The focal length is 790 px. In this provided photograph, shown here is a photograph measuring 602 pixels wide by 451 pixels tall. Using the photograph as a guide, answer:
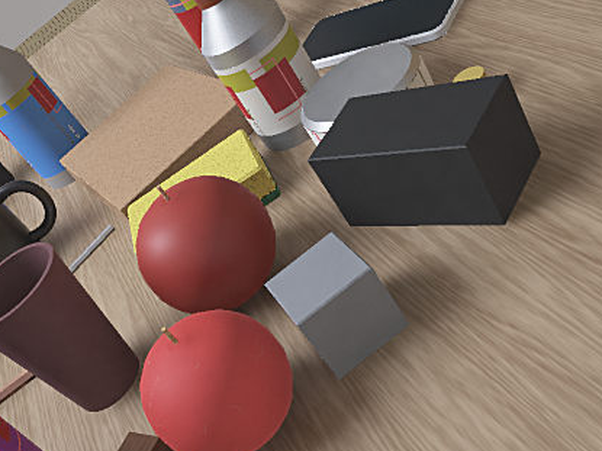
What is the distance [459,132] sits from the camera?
39.4 centimetres

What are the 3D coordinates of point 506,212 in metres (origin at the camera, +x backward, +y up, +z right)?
(-0.412, 0.006, 0.103)

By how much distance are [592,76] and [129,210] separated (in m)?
0.32

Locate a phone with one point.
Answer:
(388,22)

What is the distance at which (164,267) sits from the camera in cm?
43.5

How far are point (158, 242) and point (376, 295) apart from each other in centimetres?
13.0

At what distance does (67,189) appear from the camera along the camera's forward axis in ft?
2.48

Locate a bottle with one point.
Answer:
(256,57)

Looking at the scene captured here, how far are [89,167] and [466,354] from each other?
17.00 inches

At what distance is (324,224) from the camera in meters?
0.49

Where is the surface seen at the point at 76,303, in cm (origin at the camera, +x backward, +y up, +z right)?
(-44.0, -4.4, -12.8)

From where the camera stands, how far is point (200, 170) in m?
0.57

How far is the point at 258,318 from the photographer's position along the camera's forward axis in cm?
45.9

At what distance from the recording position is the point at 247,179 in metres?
0.53

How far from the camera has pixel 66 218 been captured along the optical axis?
0.71 metres
